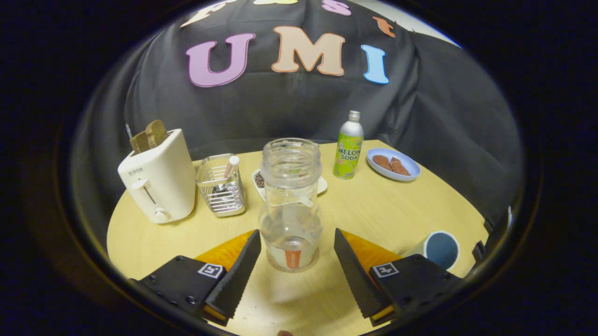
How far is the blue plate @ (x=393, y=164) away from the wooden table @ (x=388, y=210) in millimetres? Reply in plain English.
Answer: Close to 223 millimeters.
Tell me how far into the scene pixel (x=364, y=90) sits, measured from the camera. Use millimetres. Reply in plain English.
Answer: Pixel (x=364, y=90) sits about 597 millimeters away.
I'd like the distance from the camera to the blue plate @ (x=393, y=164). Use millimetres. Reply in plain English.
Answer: Estimated at 428 millimeters.
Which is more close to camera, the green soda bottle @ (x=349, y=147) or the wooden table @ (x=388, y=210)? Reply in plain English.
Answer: The wooden table sits closer.
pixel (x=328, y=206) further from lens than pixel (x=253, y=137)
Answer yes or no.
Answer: no
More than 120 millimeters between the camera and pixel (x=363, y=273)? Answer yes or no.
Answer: no
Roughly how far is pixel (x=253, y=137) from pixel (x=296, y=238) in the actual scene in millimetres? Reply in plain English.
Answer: 556 millimeters
